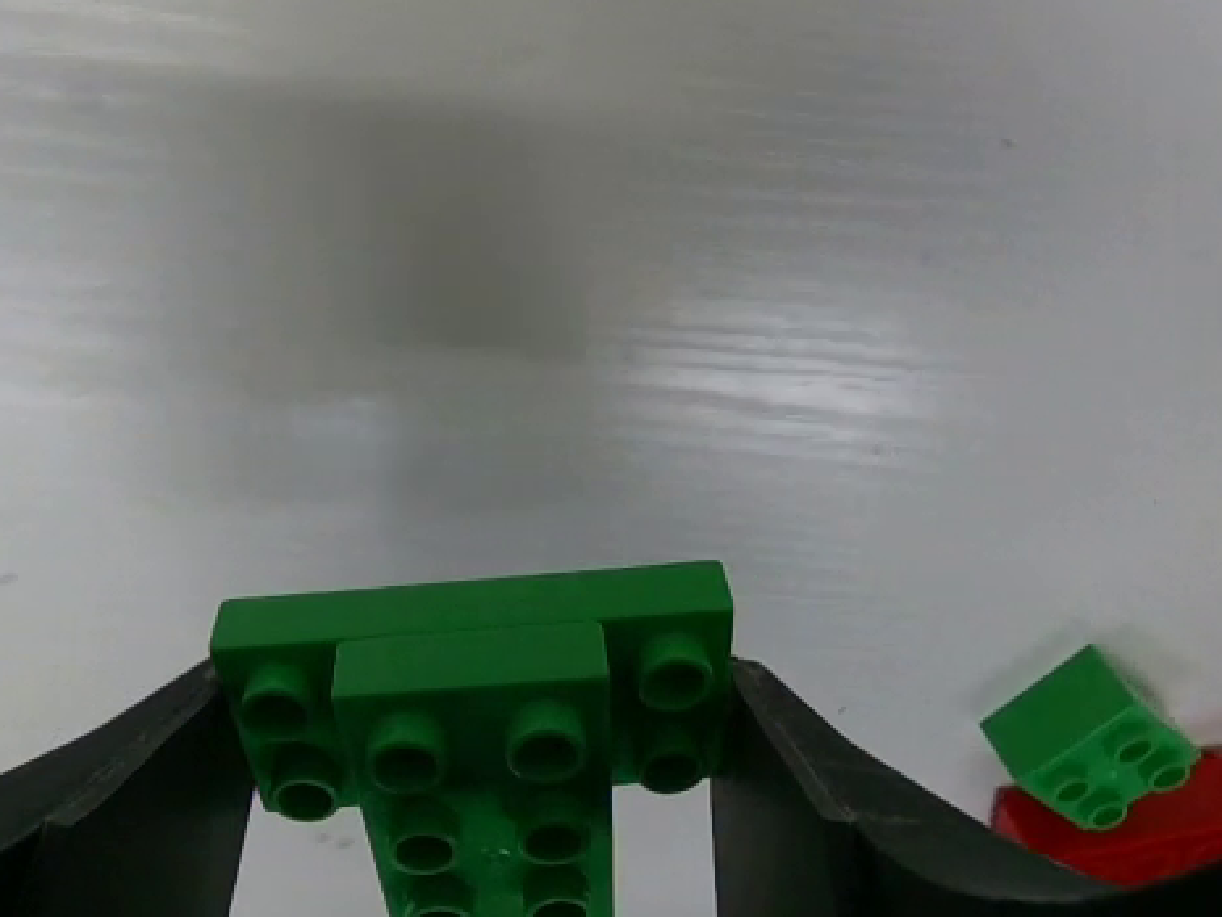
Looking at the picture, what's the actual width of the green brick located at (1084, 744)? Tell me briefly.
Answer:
Roughly 3.5 cm.
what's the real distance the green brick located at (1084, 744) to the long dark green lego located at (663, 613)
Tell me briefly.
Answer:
About 15.6 cm.
